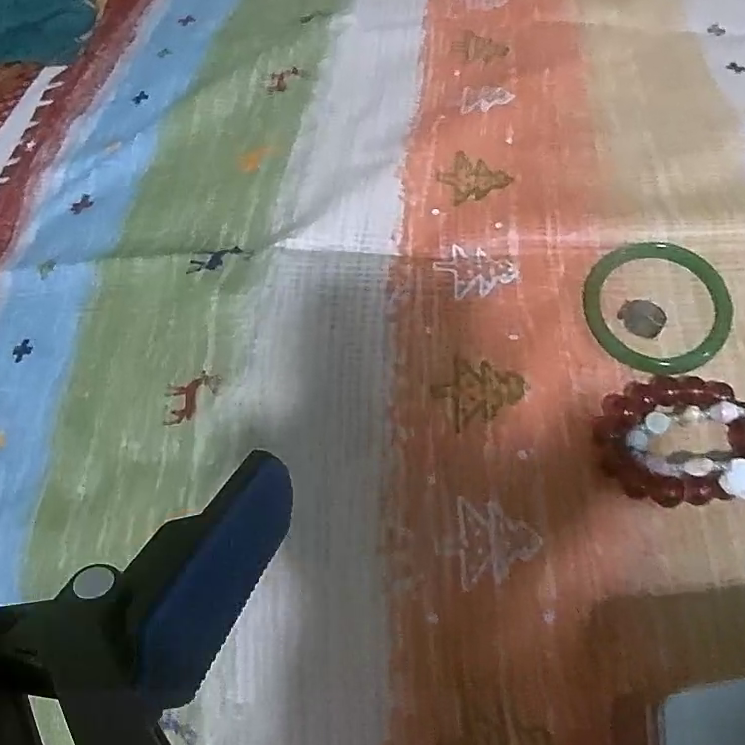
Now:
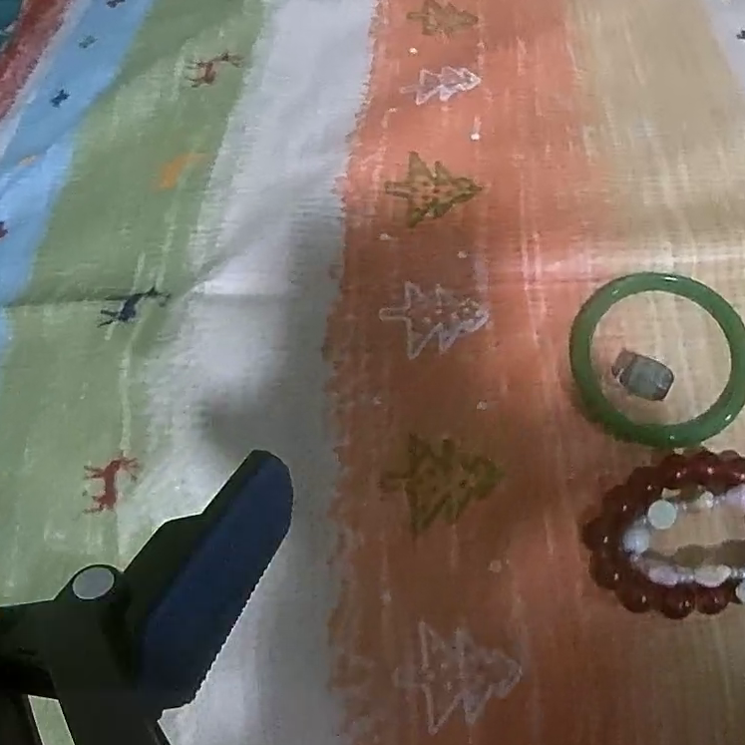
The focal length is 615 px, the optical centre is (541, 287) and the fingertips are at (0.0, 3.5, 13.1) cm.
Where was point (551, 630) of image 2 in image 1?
[565, 509]
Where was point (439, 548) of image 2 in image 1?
[475, 440]
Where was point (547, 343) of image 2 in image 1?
[565, 293]
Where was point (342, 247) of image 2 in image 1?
[401, 219]
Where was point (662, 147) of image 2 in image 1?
[660, 150]
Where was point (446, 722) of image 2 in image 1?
[476, 581]
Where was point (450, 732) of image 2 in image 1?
[479, 590]
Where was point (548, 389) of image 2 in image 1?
[565, 326]
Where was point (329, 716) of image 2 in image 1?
[375, 580]
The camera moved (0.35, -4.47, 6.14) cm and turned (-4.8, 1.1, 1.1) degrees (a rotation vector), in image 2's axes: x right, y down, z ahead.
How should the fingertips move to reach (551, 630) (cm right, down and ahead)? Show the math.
Same point in image 1: (565, 509)
Lens distortion: too large to triangulate
Estimated depth ≈ 18.0 cm
Right of the camera ≈ 0.3 cm
Down from the camera ≈ 11.3 cm
From the fingertips = (right, down, depth) - fingertips = (0.3, 11.3, 18.0) - (0.0, 3.5, 13.1) = (0.3, 7.8, 4.9) cm
Between the fingers? no
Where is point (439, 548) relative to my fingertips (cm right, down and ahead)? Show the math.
Same point in image 1: (475, 440)
Lens distortion: too large to triangulate
Estimated depth ≈ 19.2 cm
Right of the camera ≈ -3.4 cm
Down from the camera ≈ 8.8 cm
From the fingertips = (right, down, depth) - fingertips = (-3.4, 8.8, 19.2) - (0.0, 3.5, 13.1) = (-3.4, 5.3, 6.1) cm
Between the fingers? no
